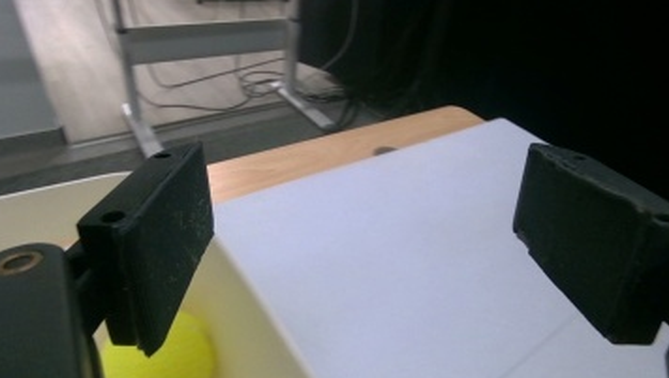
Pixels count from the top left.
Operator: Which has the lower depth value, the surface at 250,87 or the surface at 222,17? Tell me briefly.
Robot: the surface at 250,87
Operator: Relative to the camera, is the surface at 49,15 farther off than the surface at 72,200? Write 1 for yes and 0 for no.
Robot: 1
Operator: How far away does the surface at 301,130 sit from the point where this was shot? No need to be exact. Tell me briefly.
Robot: Roughly 6 feet.
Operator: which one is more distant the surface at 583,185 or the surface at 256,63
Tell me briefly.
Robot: It would be the surface at 256,63.
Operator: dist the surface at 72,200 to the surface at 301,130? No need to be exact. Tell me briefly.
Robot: About 6 feet.
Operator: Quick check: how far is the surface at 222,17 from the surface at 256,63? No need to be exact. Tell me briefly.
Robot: It comes to 3 feet.
